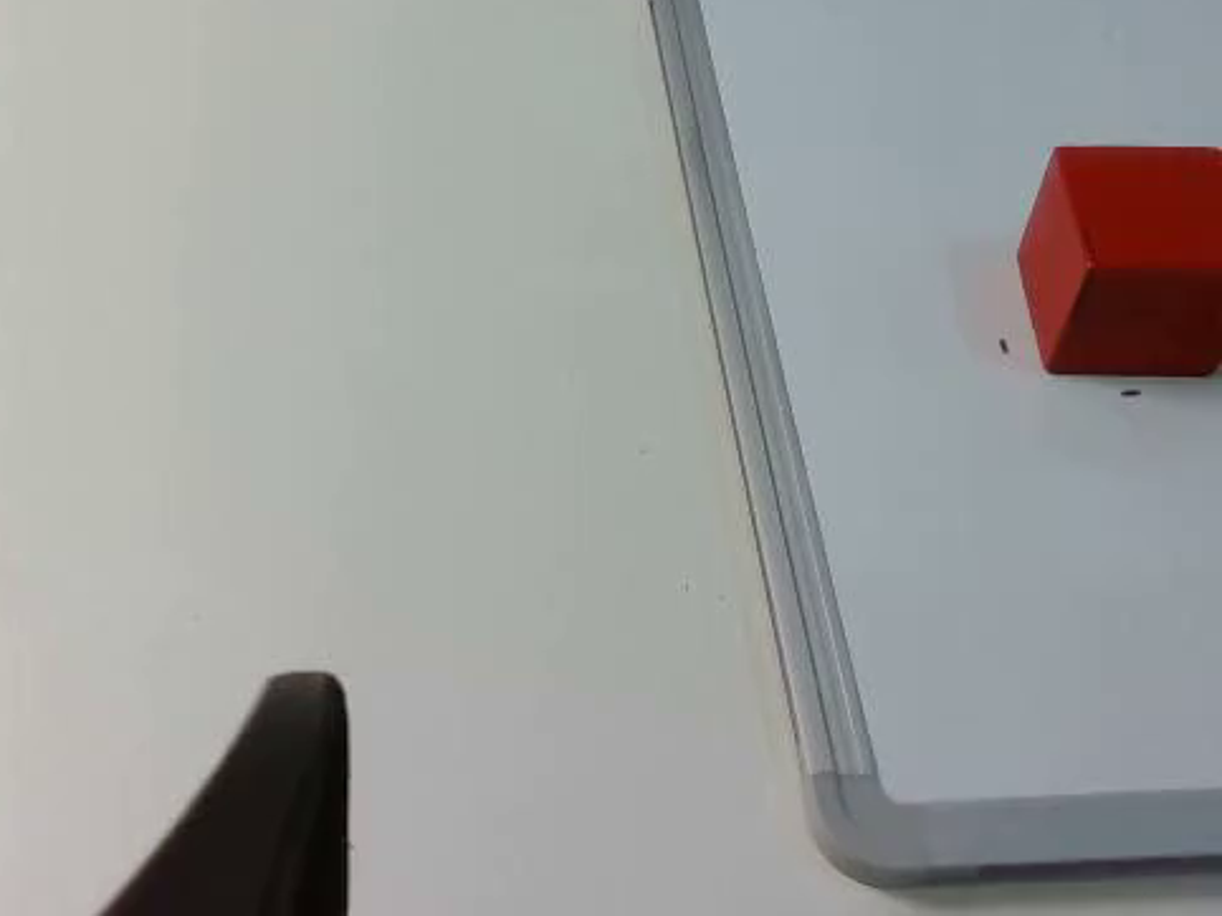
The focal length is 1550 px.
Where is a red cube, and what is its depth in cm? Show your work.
Position in the image: (1124, 234)
Opposite edges: (1120, 148), (1120, 373)
Span in pixels = 373 − 148 = 225 px
Real span ≈ 6.7 cm
Depth = focal length × real span ÷ span in pixels = 1550 × 6.7 ÷ 225 = 46.2 cm
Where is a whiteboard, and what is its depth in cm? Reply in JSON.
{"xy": [1015, 537], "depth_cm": 44.3}
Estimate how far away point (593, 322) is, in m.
0.511
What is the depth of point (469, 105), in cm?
58.6
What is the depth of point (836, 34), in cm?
59.2
